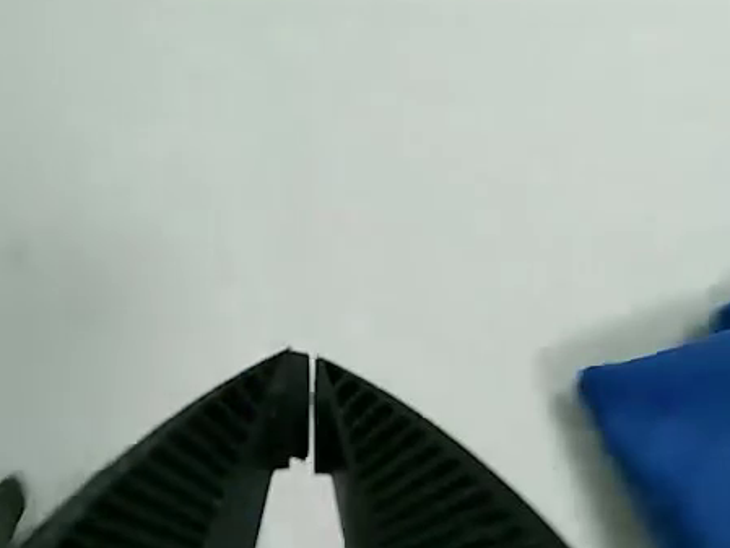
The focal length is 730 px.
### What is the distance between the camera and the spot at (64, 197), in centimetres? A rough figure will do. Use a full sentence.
From the viewpoint of this photo, the spot at (64, 197) is 32 centimetres away.

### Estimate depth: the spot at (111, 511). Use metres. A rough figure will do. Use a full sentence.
Looking through the camera, the spot at (111, 511) is about 0.09 metres away.

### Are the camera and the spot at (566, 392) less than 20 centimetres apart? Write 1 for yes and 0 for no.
0

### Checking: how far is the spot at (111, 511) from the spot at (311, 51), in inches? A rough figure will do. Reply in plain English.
Straight-line distance, the spot at (111, 511) to the spot at (311, 51): 10 inches.

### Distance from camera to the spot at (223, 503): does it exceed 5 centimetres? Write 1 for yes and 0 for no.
1

